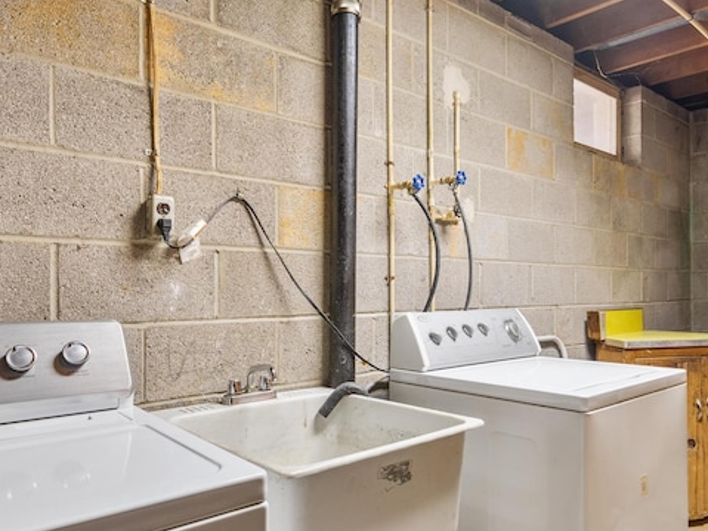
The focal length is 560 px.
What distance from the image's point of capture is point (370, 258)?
73.6 inches

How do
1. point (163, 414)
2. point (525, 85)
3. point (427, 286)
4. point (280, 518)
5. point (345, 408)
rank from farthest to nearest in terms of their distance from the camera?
point (525, 85) → point (427, 286) → point (345, 408) → point (163, 414) → point (280, 518)

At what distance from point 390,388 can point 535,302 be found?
3.35ft

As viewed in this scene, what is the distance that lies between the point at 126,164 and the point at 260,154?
1.24ft

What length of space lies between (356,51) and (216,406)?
1.12 meters

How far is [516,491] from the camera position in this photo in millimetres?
1385

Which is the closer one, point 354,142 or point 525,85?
point 354,142

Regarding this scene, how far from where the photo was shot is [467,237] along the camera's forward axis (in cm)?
217

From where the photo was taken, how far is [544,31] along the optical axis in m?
2.64

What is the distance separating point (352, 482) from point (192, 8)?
48.2 inches

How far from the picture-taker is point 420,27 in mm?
2071

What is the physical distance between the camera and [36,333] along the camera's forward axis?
103 cm

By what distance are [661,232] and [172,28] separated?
10.1ft

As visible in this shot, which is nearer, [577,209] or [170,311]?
[170,311]

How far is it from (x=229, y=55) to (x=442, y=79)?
0.91 meters

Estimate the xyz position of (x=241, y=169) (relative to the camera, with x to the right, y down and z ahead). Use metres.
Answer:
(-0.31, -0.26, 1.55)

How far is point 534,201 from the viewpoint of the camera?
2.52 meters

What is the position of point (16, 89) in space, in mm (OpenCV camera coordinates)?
(-717, -373, 1212)

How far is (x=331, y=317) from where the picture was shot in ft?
5.55

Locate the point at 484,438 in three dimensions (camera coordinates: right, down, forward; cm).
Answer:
(34, 45, 146)

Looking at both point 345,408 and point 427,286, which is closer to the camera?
point 345,408

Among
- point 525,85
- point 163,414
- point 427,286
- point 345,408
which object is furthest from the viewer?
point 525,85

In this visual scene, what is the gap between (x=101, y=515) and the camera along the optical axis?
23.8 inches
